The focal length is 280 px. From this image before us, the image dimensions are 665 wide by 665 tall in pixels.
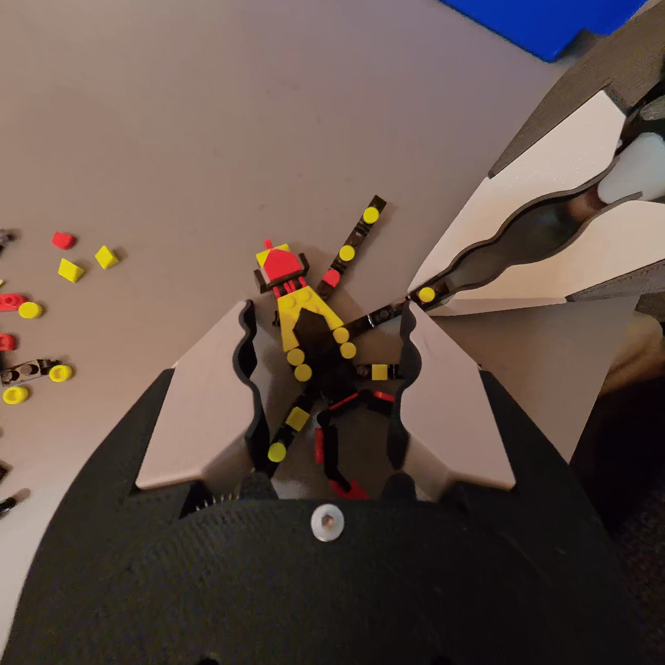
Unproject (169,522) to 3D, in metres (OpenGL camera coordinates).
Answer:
(-0.031, -0.036, -0.054)

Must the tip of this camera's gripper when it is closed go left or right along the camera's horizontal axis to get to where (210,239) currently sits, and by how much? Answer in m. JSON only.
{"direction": "left", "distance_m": 0.067}

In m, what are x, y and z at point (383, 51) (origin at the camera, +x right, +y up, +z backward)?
(0.035, 0.192, -0.191)

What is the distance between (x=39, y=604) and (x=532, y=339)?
0.217m

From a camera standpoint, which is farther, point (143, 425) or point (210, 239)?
point (210, 239)

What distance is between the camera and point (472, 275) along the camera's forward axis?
174mm

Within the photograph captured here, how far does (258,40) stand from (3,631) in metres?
0.329

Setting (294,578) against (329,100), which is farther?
(329,100)

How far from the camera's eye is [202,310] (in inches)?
5.82

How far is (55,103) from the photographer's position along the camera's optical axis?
15.3cm

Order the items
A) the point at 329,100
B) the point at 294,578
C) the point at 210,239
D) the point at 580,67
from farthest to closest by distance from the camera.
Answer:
the point at 329,100 > the point at 210,239 > the point at 580,67 > the point at 294,578

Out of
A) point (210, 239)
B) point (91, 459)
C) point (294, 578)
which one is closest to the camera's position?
point (294, 578)

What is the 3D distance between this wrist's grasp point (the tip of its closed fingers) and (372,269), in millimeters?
35

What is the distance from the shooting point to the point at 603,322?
0.182 m

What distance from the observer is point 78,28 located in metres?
0.162

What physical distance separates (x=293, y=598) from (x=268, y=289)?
11.4 centimetres

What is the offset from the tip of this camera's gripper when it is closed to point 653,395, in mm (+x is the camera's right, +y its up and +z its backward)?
(215, -56, -35)

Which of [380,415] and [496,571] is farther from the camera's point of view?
[380,415]

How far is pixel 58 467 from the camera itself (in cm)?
12.8

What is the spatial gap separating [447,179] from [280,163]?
0.107 meters

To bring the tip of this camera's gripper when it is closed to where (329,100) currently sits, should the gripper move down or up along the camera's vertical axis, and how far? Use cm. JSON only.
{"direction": "up", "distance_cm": 13.4}

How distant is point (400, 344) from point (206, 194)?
13.9 cm

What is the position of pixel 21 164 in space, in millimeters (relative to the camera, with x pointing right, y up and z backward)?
(-162, 88, -146)

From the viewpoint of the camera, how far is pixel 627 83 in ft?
0.315

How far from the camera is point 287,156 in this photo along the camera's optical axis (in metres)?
0.169

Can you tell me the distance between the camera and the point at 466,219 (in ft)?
0.428

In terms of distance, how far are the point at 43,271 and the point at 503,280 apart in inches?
8.78
